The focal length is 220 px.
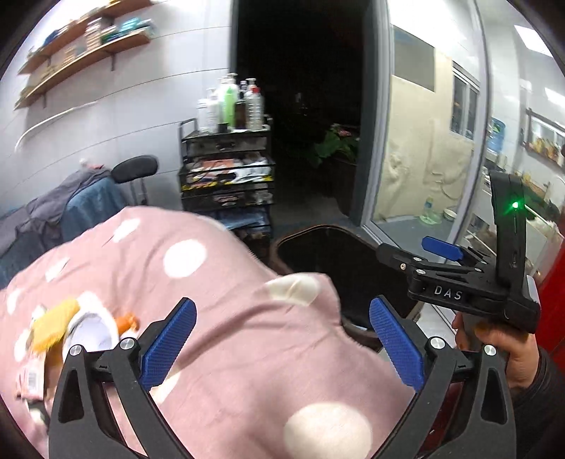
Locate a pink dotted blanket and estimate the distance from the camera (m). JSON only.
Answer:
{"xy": [219, 289], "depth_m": 0.246}

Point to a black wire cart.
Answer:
[226,169]

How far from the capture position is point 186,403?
5.09 inches

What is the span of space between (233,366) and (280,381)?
0.142 feet

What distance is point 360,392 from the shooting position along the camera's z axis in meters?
0.14

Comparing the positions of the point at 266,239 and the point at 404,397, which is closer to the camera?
the point at 404,397

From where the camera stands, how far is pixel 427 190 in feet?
5.67

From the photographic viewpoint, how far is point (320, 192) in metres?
2.46

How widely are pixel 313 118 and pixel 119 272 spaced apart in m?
3.06

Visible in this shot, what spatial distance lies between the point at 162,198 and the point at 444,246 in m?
1.43

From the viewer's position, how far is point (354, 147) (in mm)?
2055

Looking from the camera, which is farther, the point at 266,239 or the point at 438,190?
the point at 438,190

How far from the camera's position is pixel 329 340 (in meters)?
0.19

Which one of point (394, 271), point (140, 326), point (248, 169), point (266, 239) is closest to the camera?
point (140, 326)

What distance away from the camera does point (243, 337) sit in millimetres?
191

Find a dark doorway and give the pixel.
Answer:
[304, 105]

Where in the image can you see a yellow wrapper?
[52,326]

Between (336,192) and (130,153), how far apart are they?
1979 mm

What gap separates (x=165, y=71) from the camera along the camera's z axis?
815 millimetres

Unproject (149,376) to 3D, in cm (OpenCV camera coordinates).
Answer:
(-4.8, 5.0, 5.5)

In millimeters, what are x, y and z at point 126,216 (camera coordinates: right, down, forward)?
(-335, -44, 374)
